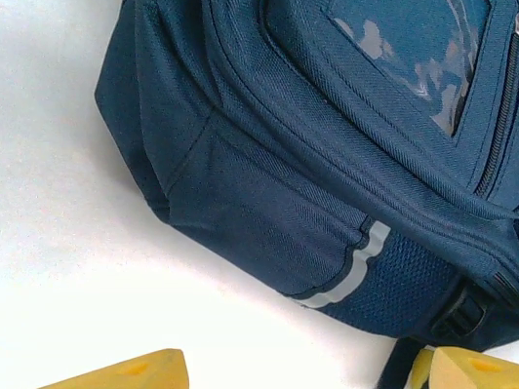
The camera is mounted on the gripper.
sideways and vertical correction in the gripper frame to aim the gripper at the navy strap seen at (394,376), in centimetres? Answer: Move the gripper 6.5 cm right and 15.0 cm down.
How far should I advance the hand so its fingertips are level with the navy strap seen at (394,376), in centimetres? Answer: 13.5 cm from the fingertips.
